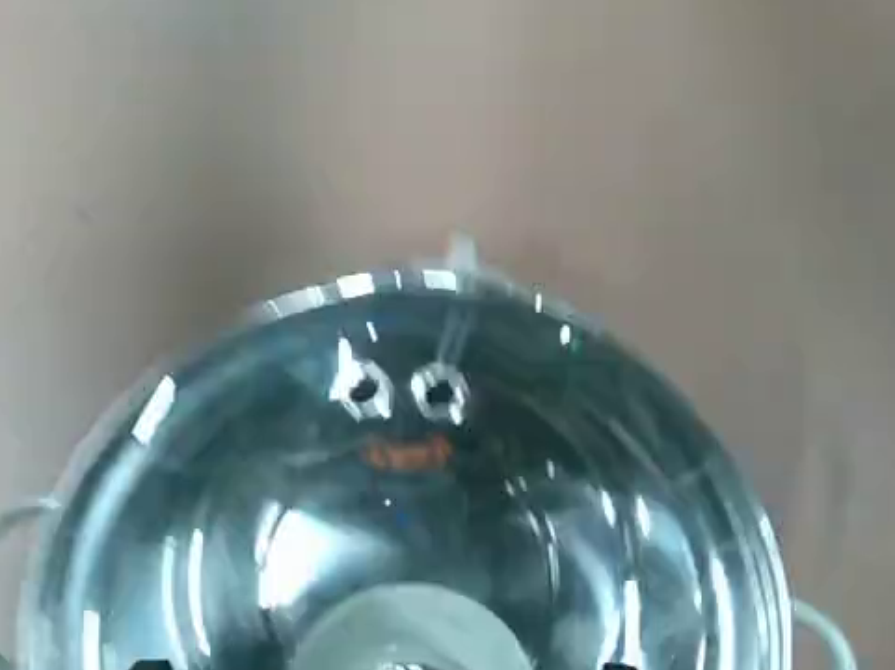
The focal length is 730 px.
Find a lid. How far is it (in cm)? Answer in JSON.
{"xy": [391, 516], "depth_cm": 23.9}
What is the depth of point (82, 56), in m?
0.330
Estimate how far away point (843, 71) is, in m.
0.339
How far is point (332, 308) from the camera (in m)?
0.220
